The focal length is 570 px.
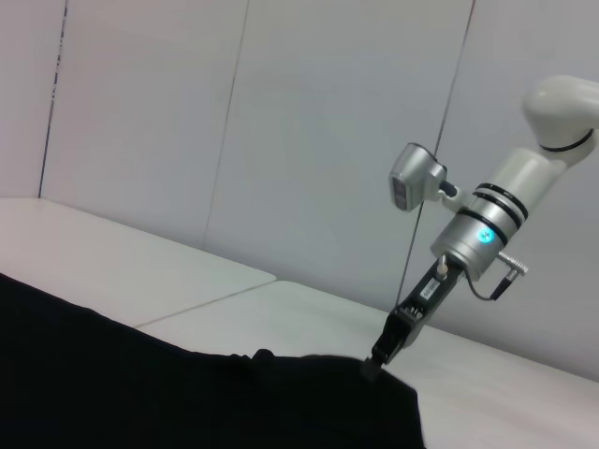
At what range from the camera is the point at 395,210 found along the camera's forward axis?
2.794 ft

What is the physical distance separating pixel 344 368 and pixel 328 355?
0.04 m

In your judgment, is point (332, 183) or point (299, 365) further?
point (332, 183)

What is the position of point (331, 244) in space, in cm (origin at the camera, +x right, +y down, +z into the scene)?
(6.1, 2.7, 89.8)

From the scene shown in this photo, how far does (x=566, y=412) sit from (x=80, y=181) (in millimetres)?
877

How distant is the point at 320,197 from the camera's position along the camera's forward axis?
0.90 metres

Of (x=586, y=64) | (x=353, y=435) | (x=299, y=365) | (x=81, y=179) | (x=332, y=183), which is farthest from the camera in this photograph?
(x=81, y=179)

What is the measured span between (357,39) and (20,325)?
59.7 cm

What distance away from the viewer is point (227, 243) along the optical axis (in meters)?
0.97

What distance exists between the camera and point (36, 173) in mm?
1083

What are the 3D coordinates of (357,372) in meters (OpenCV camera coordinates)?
(0.065, 0.147, 0.576)

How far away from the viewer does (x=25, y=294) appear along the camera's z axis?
62.3 centimetres

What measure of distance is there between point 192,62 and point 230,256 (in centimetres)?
33.3

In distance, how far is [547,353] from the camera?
79.1cm

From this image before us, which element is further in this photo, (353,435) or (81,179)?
(81,179)

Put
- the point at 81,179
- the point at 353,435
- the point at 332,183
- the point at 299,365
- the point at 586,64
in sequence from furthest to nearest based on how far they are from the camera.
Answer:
the point at 81,179 > the point at 332,183 > the point at 586,64 > the point at 299,365 > the point at 353,435

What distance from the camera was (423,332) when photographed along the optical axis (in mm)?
806

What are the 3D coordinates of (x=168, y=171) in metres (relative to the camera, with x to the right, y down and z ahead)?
(-0.219, -0.098, 1.001)

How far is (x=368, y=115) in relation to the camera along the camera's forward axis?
85.4cm

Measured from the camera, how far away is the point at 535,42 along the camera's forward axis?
2.489ft

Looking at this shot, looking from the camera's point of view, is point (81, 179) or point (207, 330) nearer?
point (207, 330)

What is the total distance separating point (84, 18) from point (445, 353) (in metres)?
0.84

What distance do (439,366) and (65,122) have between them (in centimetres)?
80.0
